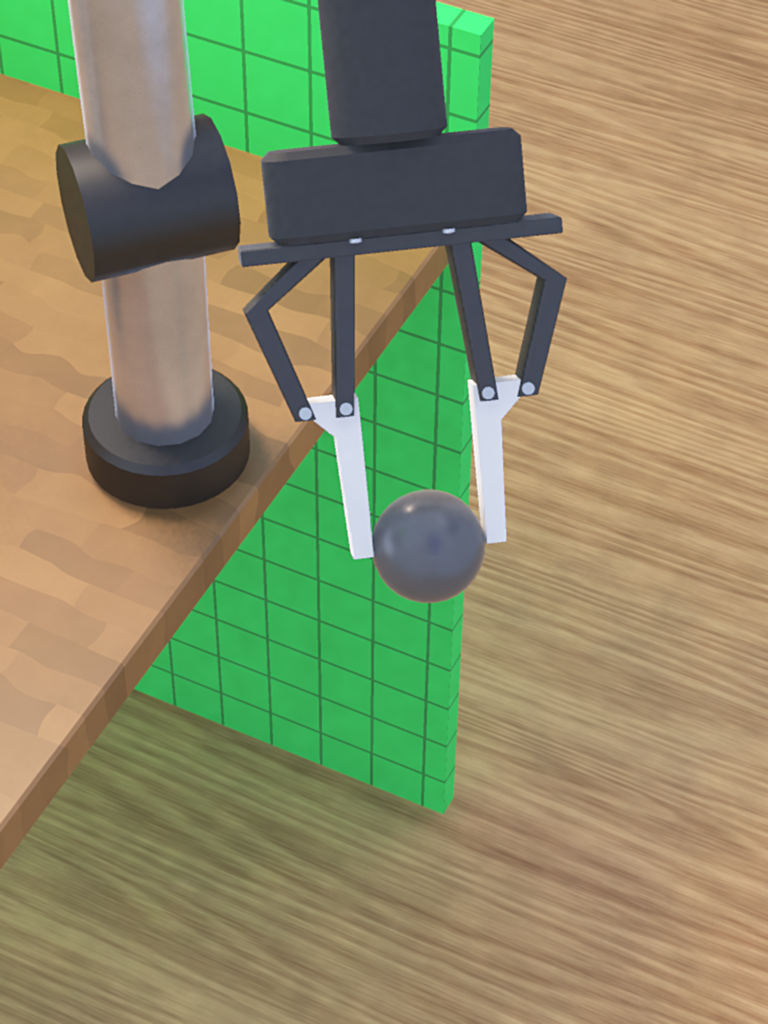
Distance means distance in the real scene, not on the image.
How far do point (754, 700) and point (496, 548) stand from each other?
289mm

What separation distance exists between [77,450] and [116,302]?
0.141m

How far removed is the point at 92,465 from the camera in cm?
132.4

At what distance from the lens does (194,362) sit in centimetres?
127.4

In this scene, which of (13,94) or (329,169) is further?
(13,94)

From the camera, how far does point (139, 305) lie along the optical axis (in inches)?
48.56

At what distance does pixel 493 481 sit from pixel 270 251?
0.120 meters

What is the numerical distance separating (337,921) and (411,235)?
1.147 m

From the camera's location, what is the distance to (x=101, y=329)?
1.428 meters

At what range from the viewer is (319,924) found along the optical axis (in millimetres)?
1890

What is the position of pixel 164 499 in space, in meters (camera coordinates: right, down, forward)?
(-0.125, -0.007, 1.311)

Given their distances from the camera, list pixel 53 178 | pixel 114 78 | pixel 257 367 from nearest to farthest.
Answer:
pixel 114 78 → pixel 257 367 → pixel 53 178

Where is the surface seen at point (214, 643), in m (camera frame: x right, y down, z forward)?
(-0.144, 0.111, 1.955)

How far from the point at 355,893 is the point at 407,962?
0.259 ft

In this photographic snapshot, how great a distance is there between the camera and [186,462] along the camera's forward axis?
1299 mm

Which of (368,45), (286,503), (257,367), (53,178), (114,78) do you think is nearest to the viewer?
(368,45)

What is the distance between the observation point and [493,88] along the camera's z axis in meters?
2.688

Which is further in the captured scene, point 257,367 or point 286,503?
point 286,503

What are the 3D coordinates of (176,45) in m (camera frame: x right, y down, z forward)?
(-0.103, -0.231, 1.142)

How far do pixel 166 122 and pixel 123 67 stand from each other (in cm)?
4.0

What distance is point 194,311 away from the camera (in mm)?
1251

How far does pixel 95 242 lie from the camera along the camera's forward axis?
117.8 cm
